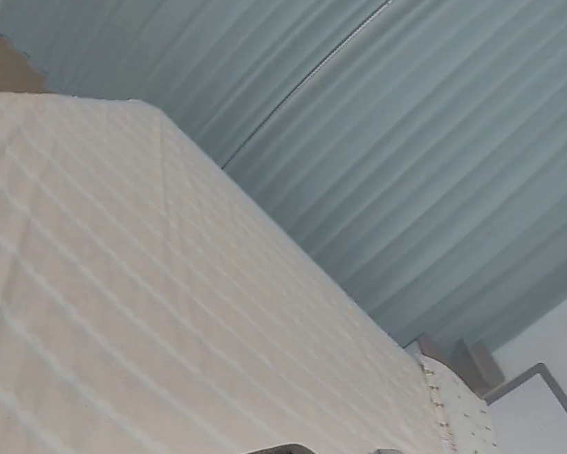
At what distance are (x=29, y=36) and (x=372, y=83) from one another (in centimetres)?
175.8

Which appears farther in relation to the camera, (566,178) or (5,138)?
(566,178)

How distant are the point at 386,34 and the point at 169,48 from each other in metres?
0.938

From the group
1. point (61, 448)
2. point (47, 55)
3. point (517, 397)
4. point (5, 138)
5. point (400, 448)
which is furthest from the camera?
point (47, 55)

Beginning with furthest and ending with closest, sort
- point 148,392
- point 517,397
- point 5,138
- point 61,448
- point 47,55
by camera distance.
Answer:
point 47,55, point 517,397, point 5,138, point 148,392, point 61,448

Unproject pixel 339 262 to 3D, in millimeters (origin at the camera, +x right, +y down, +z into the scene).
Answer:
(266, 167, 1702)

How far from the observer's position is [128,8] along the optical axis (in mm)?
1521

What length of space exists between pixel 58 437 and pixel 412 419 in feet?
3.322

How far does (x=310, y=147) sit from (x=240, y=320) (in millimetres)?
1045

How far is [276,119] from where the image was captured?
1.572 metres

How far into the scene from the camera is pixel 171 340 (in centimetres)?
53.3

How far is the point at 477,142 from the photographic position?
1.471 metres

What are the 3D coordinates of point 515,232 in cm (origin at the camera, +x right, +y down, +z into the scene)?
(111.5, -0.9, 154.3)

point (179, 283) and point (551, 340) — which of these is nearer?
point (179, 283)

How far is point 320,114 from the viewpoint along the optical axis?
1544 mm

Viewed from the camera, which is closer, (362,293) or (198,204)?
(198,204)

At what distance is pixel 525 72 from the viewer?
4.455 ft

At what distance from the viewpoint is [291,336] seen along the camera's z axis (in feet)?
2.683

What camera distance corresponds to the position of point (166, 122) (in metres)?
1.287

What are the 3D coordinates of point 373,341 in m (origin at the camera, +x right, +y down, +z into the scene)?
(0.329, 0.410, 1.231)

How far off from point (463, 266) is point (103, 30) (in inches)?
81.71

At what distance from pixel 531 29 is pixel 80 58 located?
2.077 m

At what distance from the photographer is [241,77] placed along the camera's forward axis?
154.6cm
